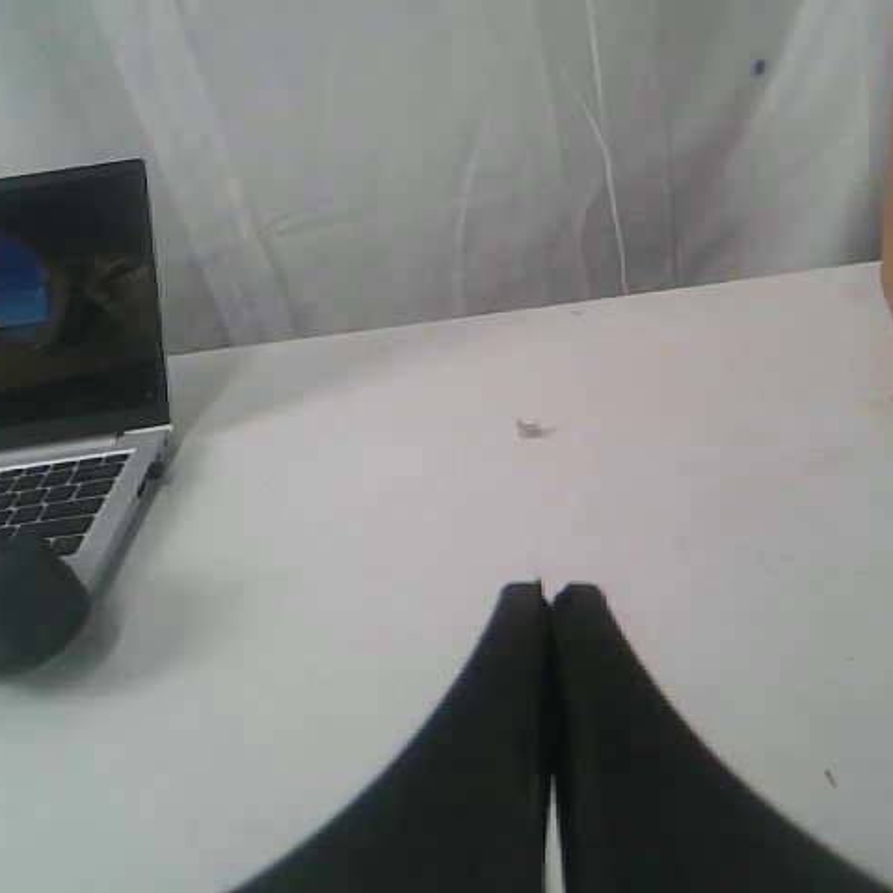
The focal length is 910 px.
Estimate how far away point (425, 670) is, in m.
0.425
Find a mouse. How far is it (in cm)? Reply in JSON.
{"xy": [2, 603], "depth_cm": 44.0}
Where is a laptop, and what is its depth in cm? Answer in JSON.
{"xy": [49, 356], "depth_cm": 63.4}
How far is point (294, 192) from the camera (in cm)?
80.3
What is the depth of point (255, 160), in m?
0.789
